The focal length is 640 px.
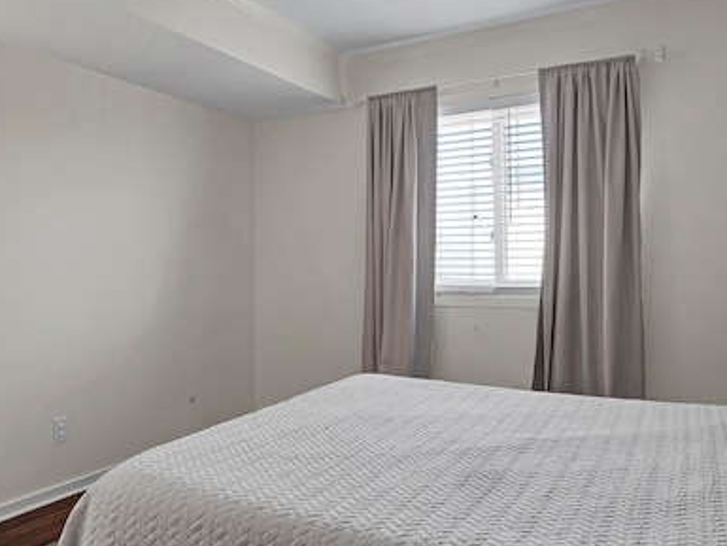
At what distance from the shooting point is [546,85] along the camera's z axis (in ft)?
11.8

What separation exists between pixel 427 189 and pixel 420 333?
2.93 ft

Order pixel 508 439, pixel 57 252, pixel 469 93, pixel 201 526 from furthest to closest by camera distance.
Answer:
pixel 469 93 > pixel 57 252 > pixel 508 439 > pixel 201 526

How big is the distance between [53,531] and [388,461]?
190 centimetres

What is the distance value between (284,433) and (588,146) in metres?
2.40

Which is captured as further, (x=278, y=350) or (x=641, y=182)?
(x=278, y=350)

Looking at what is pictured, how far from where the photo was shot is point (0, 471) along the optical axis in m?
2.96

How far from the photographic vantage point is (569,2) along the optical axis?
3.47 metres

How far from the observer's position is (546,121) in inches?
142

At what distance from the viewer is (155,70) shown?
3415mm

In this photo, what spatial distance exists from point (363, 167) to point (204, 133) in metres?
1.07

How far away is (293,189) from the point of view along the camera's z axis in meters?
4.48

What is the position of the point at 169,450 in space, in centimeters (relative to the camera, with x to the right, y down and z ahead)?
(-55, 50, 179)

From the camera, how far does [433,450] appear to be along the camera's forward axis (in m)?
1.85

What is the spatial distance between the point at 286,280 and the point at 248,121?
118 centimetres

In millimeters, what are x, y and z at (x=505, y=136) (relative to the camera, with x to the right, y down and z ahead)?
(843, -815, 3871)

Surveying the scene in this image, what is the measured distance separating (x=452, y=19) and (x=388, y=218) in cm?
121

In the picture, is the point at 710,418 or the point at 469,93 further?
the point at 469,93

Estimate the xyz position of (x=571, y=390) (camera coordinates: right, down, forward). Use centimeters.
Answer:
(112, 63, 352)

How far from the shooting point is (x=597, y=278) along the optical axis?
348 cm

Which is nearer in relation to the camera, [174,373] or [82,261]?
[82,261]

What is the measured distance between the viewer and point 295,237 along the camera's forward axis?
449 cm

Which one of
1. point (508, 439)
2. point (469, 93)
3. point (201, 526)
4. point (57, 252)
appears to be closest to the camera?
point (201, 526)
